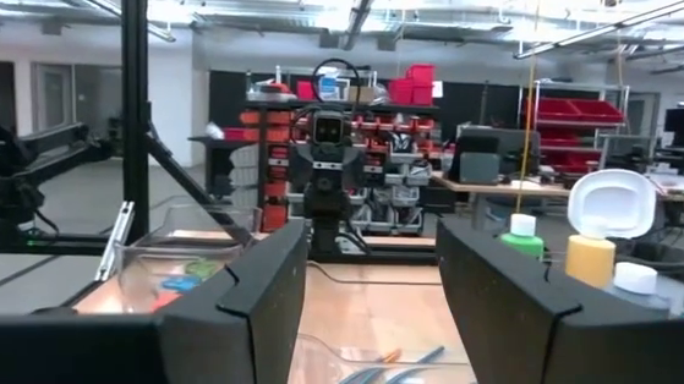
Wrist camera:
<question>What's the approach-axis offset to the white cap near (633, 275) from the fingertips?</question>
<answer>The white cap near (633, 275) is 17.6 centimeters ahead.</answer>
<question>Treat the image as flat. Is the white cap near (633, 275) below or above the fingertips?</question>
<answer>The white cap near (633, 275) appears below the fingertips in the image.</answer>
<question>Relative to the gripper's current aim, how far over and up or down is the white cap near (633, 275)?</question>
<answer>Correction is 23.9 centimeters right and 14.4 centimeters down.</answer>
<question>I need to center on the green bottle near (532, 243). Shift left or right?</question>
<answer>Going by the photo, right.</answer>
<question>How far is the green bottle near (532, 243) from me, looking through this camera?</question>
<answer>It's roughly 47.0 centimeters from the lens.</answer>
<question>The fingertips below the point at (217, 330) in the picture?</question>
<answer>No.</answer>
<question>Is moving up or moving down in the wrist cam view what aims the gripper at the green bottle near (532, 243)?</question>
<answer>Go down.</answer>
